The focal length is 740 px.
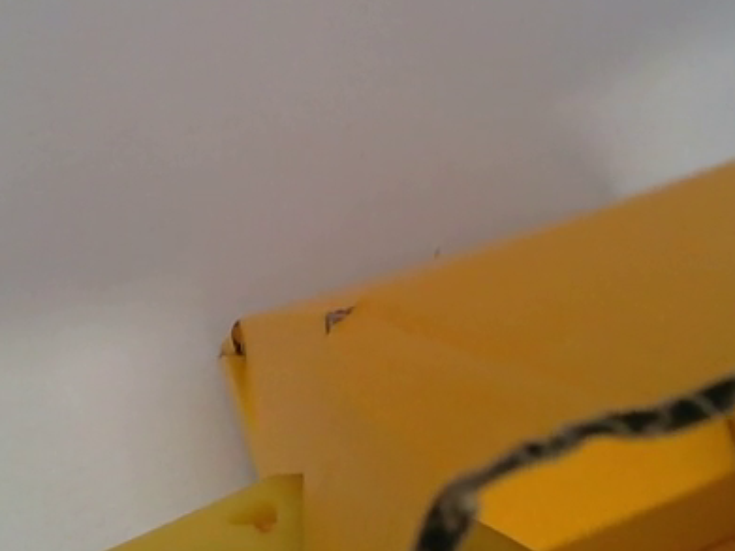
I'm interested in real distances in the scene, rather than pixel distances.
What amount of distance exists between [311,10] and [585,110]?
10.4cm

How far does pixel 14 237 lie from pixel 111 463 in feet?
0.226

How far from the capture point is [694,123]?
28.0cm

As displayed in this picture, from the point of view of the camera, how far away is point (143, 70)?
0.222 metres

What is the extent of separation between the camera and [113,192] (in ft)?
0.696

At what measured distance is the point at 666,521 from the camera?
0.777 ft

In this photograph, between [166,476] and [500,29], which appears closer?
[166,476]

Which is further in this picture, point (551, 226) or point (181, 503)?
point (551, 226)

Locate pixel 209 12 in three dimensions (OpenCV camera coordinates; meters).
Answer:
(-0.051, -0.086, 0.233)

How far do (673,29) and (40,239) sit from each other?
0.793 ft

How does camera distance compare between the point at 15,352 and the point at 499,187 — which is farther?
the point at 499,187

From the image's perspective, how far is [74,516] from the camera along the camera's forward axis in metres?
0.192

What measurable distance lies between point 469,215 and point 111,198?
4.46 inches

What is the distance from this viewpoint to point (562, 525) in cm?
22.9

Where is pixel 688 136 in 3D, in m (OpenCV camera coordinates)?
(0.118, -0.051, 0.278)

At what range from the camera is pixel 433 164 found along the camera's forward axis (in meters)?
0.245

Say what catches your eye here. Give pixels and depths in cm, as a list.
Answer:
- paper box [688,512]: 23.9 cm

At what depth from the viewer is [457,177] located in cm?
24.6
